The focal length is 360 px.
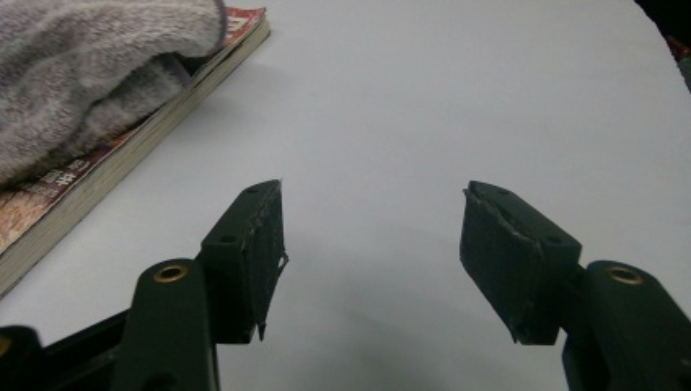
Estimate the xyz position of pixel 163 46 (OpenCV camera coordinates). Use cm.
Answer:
(-8.2, -6.8, 16.0)

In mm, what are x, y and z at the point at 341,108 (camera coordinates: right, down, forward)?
(-2, -52, 211)

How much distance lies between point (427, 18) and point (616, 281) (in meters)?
0.287

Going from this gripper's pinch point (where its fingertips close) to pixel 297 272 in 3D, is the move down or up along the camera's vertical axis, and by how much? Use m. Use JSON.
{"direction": "down", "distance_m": 0.024}

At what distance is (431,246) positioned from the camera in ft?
0.489

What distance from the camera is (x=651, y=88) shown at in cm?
23.5

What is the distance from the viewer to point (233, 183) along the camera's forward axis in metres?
0.169

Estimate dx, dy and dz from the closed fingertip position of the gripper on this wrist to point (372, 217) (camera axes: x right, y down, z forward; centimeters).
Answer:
(0.3, 0.3, 4.6)

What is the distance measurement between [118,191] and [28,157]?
3.6 centimetres

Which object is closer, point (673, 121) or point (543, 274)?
point (543, 274)

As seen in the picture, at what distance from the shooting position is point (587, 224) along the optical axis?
159 mm

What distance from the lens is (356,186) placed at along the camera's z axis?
170mm

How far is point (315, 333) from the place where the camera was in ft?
0.407

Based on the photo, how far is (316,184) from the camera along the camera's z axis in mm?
170

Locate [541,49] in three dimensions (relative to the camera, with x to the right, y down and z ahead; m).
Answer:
(0.150, -0.111, 0.267)

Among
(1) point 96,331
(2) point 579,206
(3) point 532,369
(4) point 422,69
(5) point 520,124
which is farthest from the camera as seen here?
(4) point 422,69

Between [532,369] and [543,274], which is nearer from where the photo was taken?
[543,274]

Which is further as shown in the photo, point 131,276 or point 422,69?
point 422,69

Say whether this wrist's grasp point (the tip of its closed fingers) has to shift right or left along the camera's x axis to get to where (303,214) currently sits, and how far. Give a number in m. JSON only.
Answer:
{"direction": "left", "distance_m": 0.027}

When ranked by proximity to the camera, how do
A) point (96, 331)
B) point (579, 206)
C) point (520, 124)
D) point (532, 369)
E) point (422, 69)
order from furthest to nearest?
1. point (422, 69)
2. point (520, 124)
3. point (579, 206)
4. point (532, 369)
5. point (96, 331)

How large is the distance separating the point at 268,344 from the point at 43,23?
0.155 meters

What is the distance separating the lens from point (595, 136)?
201 mm

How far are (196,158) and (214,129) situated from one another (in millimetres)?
24

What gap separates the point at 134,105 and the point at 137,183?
42mm

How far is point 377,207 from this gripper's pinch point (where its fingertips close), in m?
0.050

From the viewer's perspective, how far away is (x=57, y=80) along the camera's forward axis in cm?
15.0

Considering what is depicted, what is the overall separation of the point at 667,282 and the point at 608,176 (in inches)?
2.33
